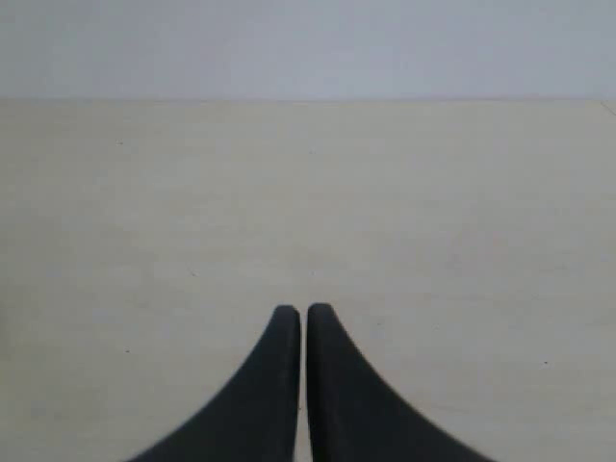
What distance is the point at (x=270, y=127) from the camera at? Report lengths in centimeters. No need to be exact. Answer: 60 cm
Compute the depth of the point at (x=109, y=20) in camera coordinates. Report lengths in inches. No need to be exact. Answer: 24 in
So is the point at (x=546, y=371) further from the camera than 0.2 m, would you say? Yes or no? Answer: yes
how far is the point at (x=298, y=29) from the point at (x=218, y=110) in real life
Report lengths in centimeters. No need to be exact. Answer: 15 cm
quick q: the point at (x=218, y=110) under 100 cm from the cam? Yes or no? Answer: yes
